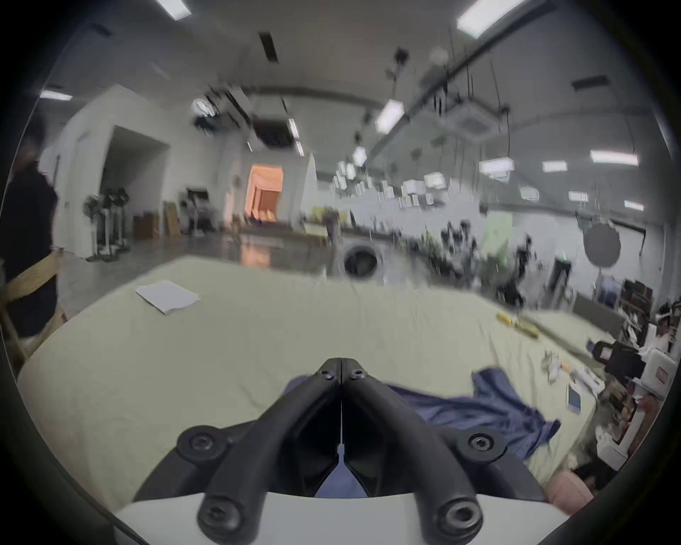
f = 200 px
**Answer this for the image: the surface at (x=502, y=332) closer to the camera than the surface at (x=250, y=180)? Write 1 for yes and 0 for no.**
1

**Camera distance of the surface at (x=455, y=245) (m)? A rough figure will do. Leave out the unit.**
4.6

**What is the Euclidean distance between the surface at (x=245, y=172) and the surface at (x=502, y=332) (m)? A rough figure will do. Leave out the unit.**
7.5

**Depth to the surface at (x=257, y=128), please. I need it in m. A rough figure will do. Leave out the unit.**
4.4

